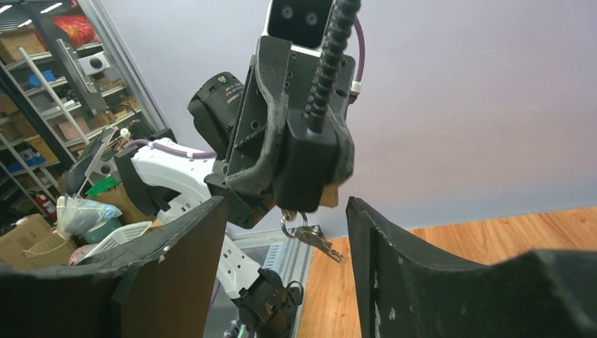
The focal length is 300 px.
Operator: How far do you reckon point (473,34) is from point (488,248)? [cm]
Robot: 41.1 cm
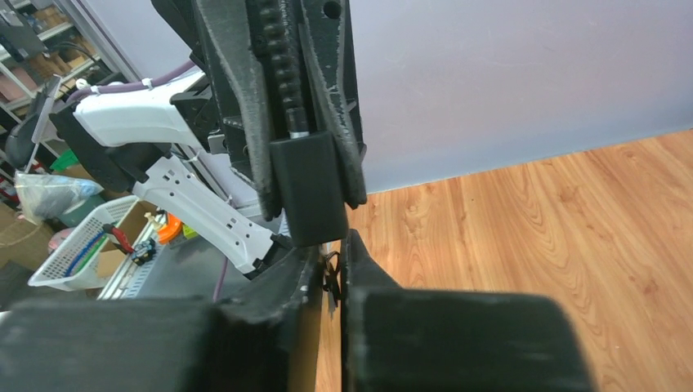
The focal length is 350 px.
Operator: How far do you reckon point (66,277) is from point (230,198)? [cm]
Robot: 61.2 cm
